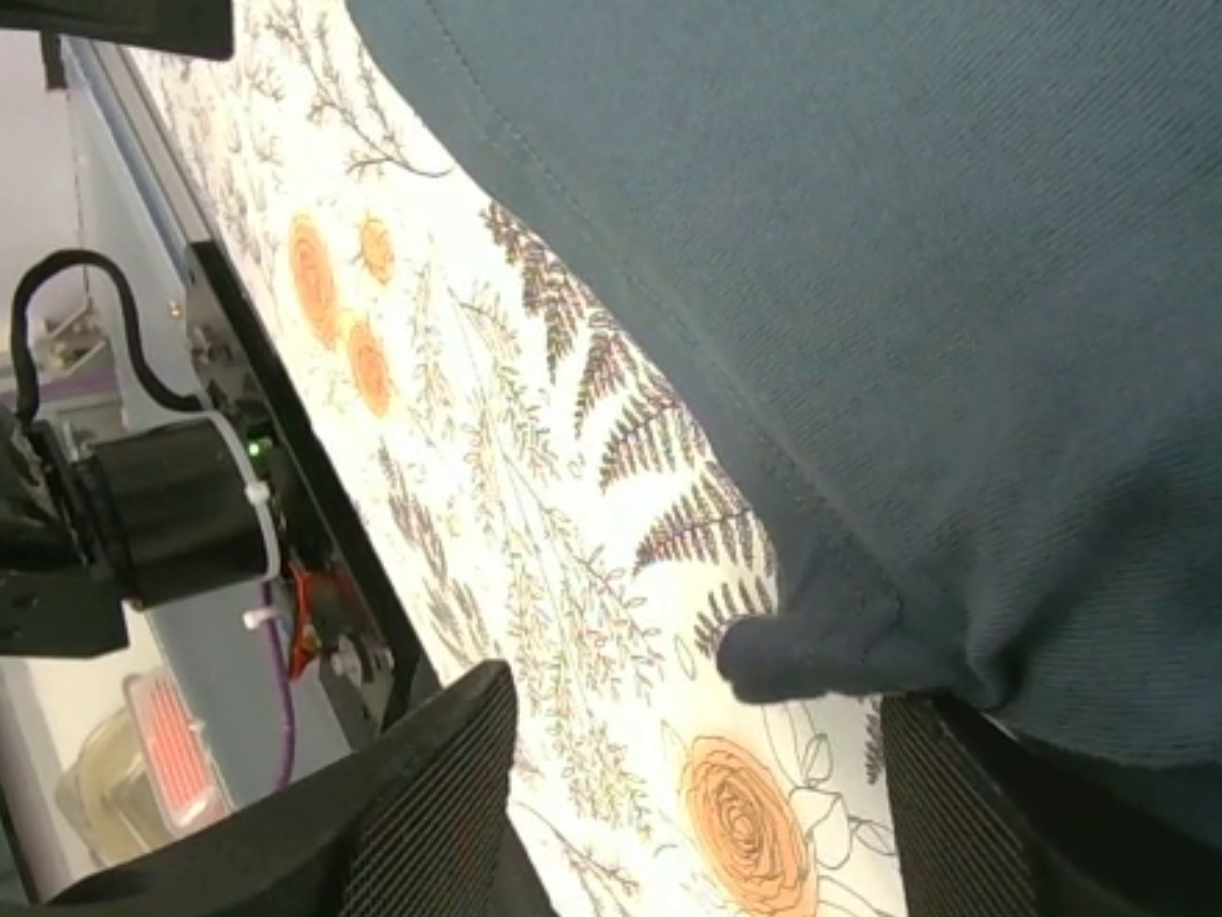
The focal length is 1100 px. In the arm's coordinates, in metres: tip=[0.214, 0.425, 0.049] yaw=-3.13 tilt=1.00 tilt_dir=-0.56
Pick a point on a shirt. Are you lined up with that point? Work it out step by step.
Shirt: at (831, 651)
Spot straight below the gripper: (750, 663)
Error right in the picture ≈ 0.019 m
Error up in the picture ≈ 0.012 m
Picture right, in the arm's axes = (cos(yaw), sin(yaw)) = (cos(-3.13), sin(-3.13)) = (-1.000, -0.012)
Picture up, in the arm's axes = (-sin(yaw), cos(yaw)) = (0.012, -1.000)
Move = error right × picture right + error up × picture up = 0.019 × (-1.000, -0.012) + 0.012 × (0.012, -1.000) = (-0.019, -0.012) m
Goal = tip + move = (0.214, 0.425) + (-0.019, -0.012) = (0.195, 0.413) m
Length of the move = √((-0.019)² + (-0.012)²) = 0.022 m
Lined up (within 0.02 m)? 0.022 ≥ 0.02, so no
